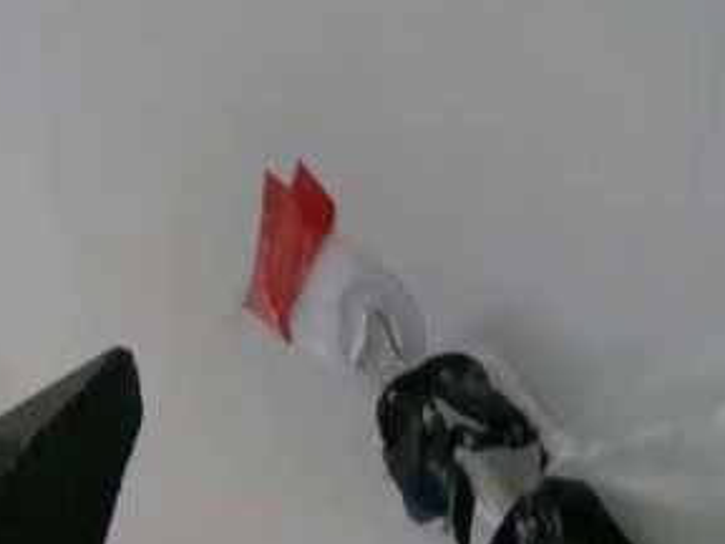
The distance between the lens and the point at <683, 454> is 25.1 cm.
From where the picture was taken, the point at <179, 452> is about 41.4 cm away.
The point at <91, 1> has a depth from the camera of 36.8 cm.
The point at <527, 439> sits 27.9 cm from the camera.
The estimated distance from the point at <91, 1> to the point at <202, 472> is 17.2 cm.
The point at <658, 164> and the point at <202, 472> differ in depth, and the closer of them is the point at <658, 164>.
The estimated depth of the point at <162, 439> from the camera is 42.0 cm.
